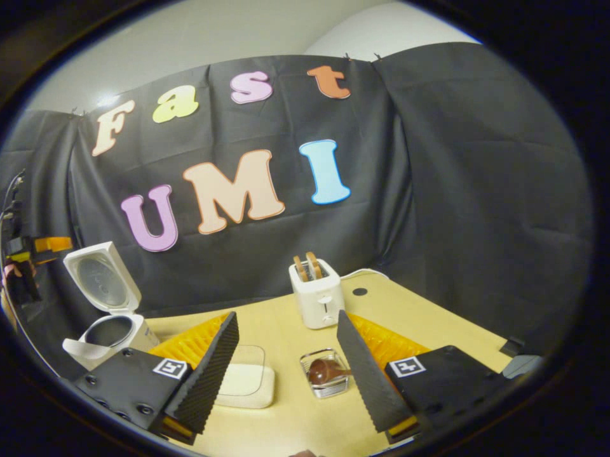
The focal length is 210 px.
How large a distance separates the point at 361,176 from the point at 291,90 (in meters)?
0.598

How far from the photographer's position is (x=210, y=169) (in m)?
0.726

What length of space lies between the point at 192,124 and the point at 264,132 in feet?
1.081

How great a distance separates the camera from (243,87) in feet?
2.347

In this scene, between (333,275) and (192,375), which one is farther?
(333,275)

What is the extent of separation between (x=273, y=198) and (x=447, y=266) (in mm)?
901

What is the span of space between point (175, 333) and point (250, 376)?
39.0cm

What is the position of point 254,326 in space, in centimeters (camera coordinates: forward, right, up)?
(57.7, -16.0, -36.4)

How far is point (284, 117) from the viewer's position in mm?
784

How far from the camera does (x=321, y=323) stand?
1.711ft

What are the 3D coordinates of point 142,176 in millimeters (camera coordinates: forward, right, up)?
(636, -691, 266)

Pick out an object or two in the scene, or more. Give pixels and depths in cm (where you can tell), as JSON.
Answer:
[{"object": "clear holder", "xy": [326, 373]}, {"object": "toaster", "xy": [317, 295], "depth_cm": 50.6}]

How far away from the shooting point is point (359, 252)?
90.4cm

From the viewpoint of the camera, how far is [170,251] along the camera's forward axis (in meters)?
0.722

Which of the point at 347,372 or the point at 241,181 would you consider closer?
the point at 347,372

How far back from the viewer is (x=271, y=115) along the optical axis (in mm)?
768

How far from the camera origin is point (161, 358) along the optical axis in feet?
0.182
